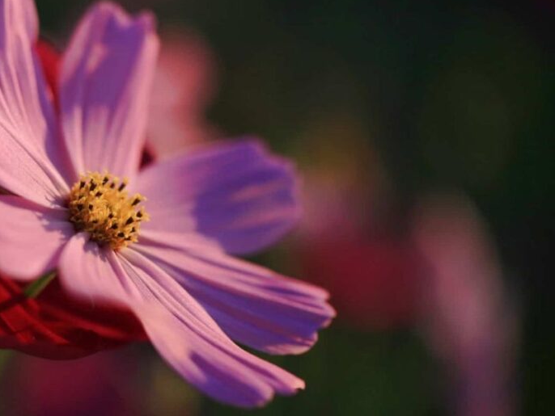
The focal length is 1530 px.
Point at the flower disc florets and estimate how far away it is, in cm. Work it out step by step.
Location: (106, 210)
Endpoints: (75, 183), (137, 238)
Size in pixels = √((137 − 75)² + (238 − 183)²) = 83 px
True size ≈ 1.5 cm
Depth = focal length × true size ÷ size in pixels = 1530 × 1.5 ÷ 83 = 27.7 cm
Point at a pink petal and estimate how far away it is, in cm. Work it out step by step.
Location: (174, 324)
Endpoints: (68, 245), (272, 397)
Size in pixels = √((272 − 68)² + (397 − 245)²) = 254 px
True size ≈ 3.9 cm
Depth = focal length × true size ÷ size in pixels = 1530 × 3.9 ÷ 254 = 23.5 cm
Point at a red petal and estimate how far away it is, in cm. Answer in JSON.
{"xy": [32, 317], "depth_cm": 24.6}
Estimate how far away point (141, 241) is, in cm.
28.1
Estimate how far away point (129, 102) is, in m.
0.29
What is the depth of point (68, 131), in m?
0.28
